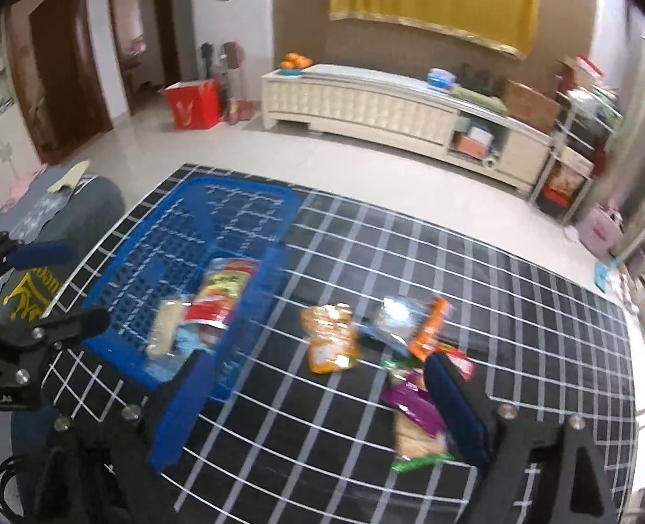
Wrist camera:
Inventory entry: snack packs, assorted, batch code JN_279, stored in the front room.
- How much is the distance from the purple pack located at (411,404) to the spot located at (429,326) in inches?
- about 4.0 inches
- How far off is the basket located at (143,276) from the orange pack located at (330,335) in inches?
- about 9.8 inches
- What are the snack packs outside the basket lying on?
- A black cloth with white grid lines.
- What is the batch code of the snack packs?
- The batch code is JN_279.
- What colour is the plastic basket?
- The plastic basket is blue.
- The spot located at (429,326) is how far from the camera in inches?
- about 12.9 inches
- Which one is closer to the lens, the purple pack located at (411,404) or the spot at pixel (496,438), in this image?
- the spot at pixel (496,438)
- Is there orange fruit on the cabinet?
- Yes, there is.
